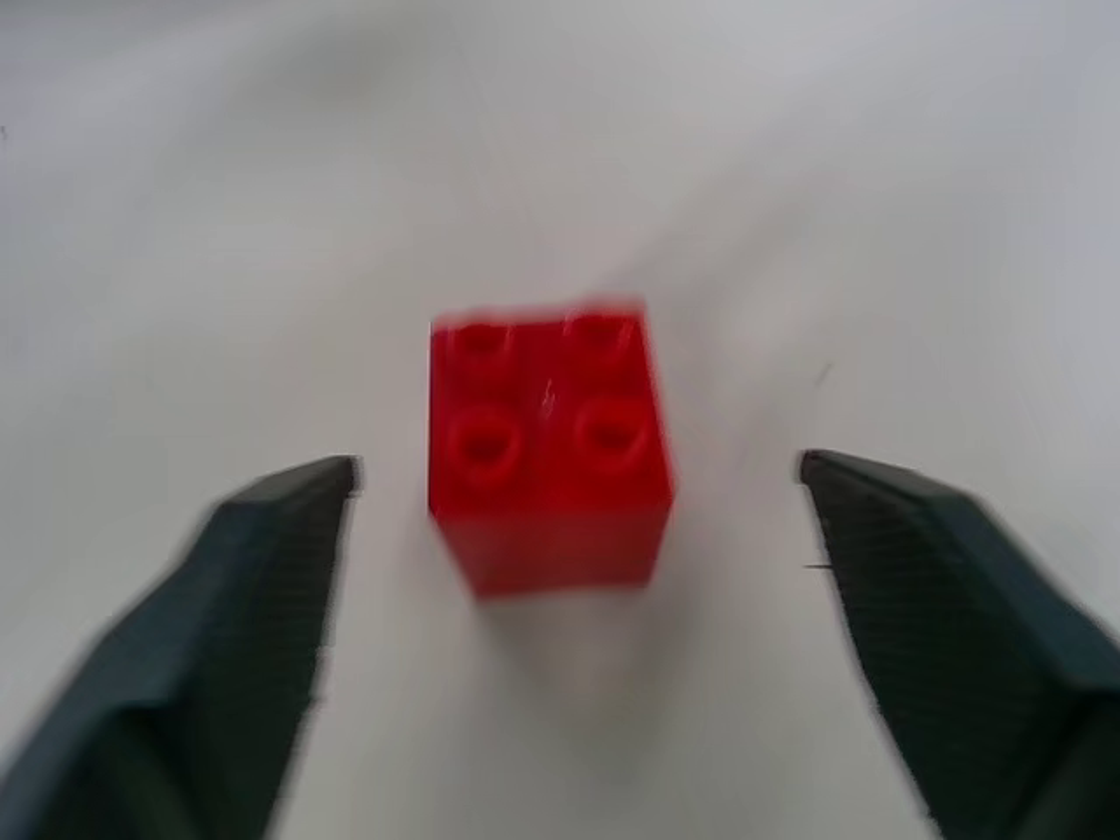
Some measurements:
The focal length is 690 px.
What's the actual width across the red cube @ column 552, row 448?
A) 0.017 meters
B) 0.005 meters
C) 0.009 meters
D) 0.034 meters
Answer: D
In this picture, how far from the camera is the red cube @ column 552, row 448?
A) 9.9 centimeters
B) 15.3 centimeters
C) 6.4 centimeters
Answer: A
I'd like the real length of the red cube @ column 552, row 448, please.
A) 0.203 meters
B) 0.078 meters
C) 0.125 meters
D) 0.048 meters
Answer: D
